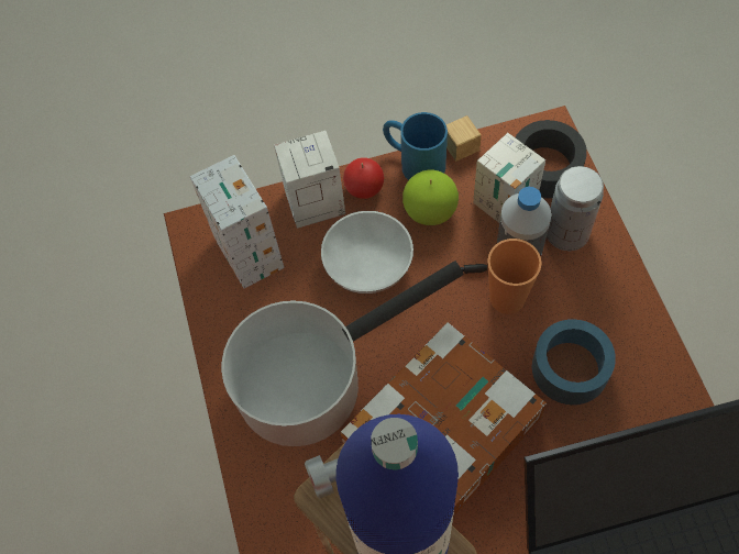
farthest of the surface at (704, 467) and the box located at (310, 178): The box located at (310, 178)
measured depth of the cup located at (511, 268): 1.25 m
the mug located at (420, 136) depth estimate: 1.37 m
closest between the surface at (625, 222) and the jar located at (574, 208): The jar located at (574, 208)
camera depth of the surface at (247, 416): 1.12 m
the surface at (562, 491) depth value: 1.03 m
